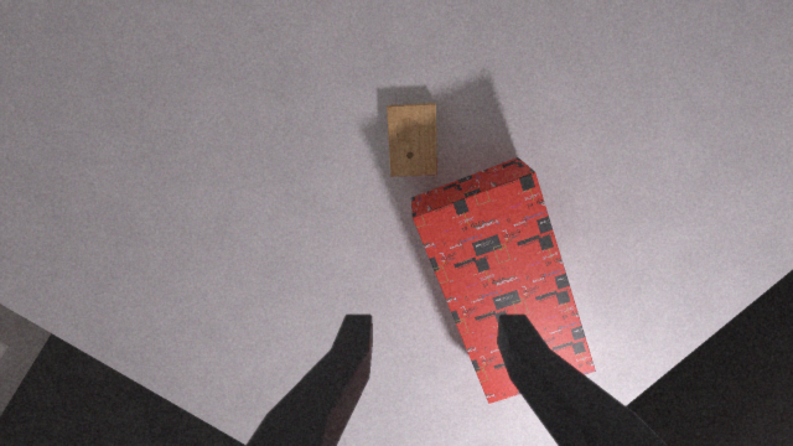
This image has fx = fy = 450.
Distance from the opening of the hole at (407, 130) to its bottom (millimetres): 3 millimeters
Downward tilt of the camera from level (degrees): 70°
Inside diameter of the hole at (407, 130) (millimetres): 23 millimeters
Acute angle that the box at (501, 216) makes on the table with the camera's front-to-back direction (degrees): 24°
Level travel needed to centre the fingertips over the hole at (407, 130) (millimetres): 14 millimeters
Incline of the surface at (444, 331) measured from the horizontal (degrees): 0°
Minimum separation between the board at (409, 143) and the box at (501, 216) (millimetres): 15 millimeters
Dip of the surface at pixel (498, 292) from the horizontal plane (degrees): 0°
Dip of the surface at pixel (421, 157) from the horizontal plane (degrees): 0°
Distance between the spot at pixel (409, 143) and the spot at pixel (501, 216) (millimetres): 110 millimeters
